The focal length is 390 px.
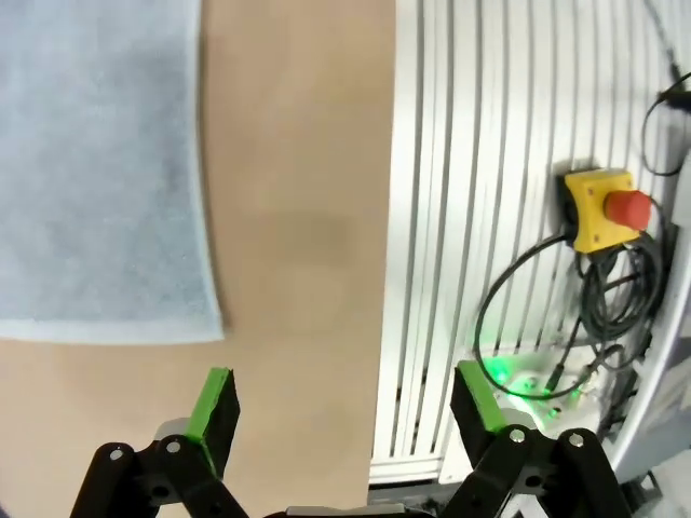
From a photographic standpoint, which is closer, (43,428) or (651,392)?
(43,428)

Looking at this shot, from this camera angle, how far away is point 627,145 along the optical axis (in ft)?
1.213

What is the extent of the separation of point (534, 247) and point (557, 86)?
0.595ft

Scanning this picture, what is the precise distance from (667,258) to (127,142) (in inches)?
25.08

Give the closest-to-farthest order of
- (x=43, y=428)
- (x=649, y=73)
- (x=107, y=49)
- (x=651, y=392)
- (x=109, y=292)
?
1. (x=107, y=49)
2. (x=109, y=292)
3. (x=43, y=428)
4. (x=649, y=73)
5. (x=651, y=392)

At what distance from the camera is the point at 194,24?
18.9cm

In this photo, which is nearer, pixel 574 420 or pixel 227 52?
pixel 227 52

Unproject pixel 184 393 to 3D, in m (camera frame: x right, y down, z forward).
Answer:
(-0.127, 0.100, 0.281)

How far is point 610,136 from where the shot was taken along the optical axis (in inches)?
14.39

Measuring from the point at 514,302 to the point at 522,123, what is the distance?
0.204 meters

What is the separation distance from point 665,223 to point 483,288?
304 millimetres

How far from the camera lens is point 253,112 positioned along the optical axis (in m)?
0.213

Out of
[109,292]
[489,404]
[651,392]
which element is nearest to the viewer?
[489,404]

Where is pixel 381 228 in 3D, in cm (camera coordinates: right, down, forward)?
(2.3, -2.4, 24.3)

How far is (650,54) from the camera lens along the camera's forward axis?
12.79 inches

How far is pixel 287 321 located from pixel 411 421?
1.011 feet

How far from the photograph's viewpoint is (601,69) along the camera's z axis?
1.098 ft

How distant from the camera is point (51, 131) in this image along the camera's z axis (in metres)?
0.202

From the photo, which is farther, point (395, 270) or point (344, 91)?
point (395, 270)

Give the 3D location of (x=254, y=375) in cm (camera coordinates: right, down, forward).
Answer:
(-6.7, 8.0, 27.8)

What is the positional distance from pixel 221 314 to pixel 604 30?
1.604 ft

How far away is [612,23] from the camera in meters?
0.311

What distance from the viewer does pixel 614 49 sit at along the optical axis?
0.325 m
